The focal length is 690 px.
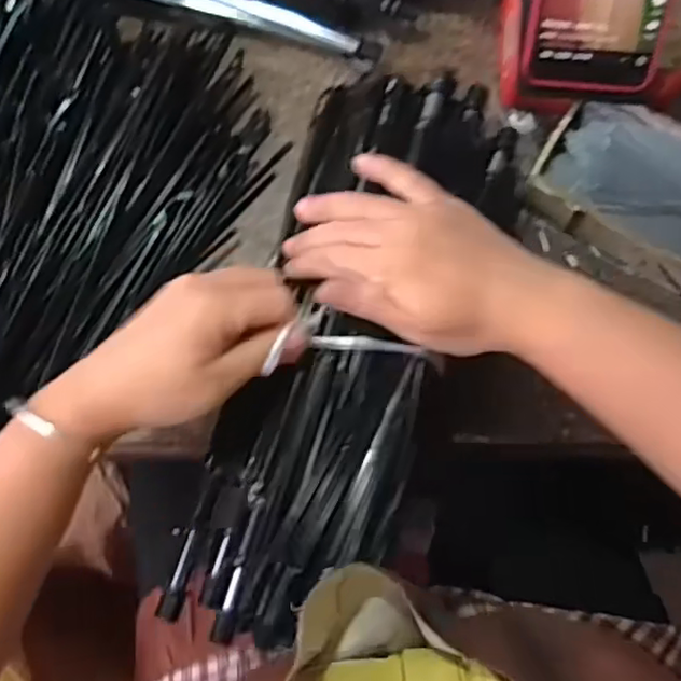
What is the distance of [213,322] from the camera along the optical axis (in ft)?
1.08

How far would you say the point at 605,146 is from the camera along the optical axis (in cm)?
44.4

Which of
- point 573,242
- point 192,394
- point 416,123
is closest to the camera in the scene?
point 192,394

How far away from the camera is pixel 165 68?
1.526 ft

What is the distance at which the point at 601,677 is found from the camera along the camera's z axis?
0.827ft

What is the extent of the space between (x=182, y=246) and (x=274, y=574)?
0.745 ft

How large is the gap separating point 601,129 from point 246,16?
26.5cm

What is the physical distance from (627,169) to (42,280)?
375 mm

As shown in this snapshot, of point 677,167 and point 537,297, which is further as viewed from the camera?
point 677,167

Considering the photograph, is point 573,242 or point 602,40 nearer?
point 602,40

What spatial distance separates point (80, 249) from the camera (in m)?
0.44

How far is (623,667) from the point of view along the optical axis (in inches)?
10.17

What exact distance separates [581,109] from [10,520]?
16.31 inches

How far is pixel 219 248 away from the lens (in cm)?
46.9

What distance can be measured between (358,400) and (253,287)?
0.262ft

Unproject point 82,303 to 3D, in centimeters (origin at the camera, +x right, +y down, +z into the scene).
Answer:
(-16.5, -2.4, 44.2)

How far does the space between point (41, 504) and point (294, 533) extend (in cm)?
12.1

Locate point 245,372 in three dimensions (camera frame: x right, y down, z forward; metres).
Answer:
(-0.047, 0.016, 0.342)

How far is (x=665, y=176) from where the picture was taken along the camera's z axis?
43.4 centimetres

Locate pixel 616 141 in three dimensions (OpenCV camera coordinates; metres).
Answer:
(0.177, -0.127, 0.444)

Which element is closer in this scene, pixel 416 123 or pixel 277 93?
pixel 416 123

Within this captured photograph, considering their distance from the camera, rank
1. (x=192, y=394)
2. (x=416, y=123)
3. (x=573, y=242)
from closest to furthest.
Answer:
(x=192, y=394)
(x=416, y=123)
(x=573, y=242)

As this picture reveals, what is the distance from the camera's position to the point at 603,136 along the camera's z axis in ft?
1.47
